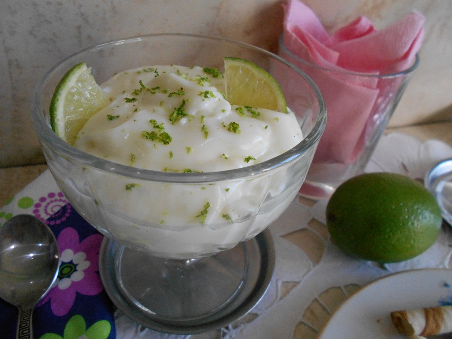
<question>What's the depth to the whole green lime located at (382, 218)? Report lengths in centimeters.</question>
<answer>24.8cm</answer>
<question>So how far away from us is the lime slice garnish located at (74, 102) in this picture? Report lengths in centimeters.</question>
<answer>21.4cm</answer>
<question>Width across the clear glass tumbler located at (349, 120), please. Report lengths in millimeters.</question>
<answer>72mm</answer>
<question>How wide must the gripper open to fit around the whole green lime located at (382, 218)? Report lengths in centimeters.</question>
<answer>5.4cm</answer>
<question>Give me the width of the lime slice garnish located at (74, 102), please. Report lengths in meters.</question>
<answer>0.019m</answer>
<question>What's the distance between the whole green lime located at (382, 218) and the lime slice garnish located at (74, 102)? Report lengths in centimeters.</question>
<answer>14.5cm</answer>
